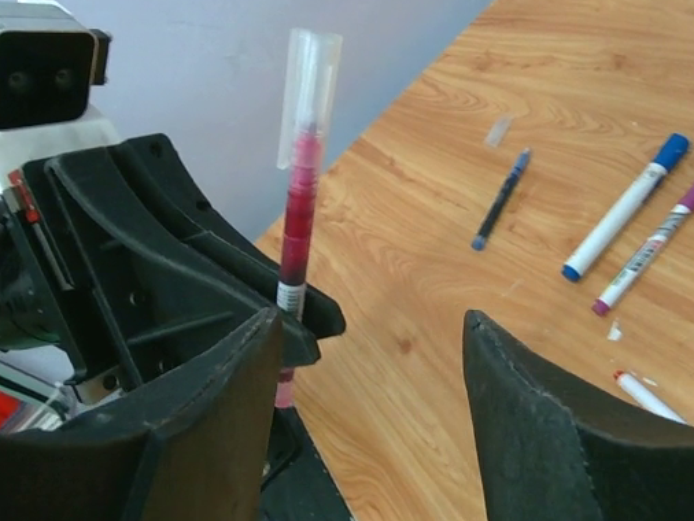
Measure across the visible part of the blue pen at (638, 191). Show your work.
Actual size ≈ 14.4 cm
Edge pixels: (567, 277), (684, 137)
Apparent size = sqrt((684 - 567)^2 + (277 - 137)^2) = 182 px
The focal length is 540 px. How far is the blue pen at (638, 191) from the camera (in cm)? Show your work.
Distance from the camera = focal length * actual size / apparent size = 540 * 14.4 / 182 = 42.7 cm
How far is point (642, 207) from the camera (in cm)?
40.9
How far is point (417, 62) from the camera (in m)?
0.808
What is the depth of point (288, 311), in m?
0.192
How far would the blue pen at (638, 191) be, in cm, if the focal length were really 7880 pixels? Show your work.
Distance from the camera = focal length * actual size / apparent size = 7880 * 14.4 / 182 = 623.5 cm
